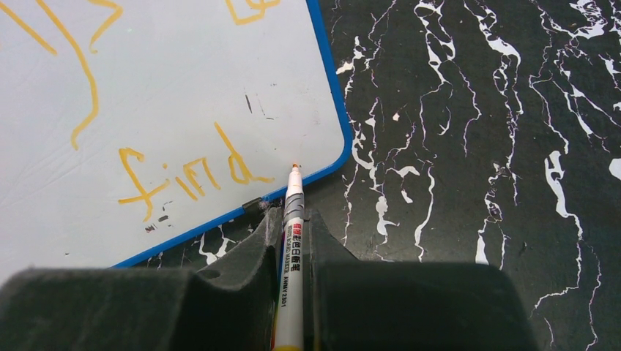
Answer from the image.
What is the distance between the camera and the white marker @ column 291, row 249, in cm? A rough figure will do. 11 cm.
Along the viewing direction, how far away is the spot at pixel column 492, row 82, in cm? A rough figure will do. 26 cm.
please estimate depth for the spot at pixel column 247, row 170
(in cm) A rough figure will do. 19 cm.
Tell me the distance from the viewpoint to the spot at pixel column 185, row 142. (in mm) 175 mm.
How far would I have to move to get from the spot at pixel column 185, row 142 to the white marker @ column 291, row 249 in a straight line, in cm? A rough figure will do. 10 cm.
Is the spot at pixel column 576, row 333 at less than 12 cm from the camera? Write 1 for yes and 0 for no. 0
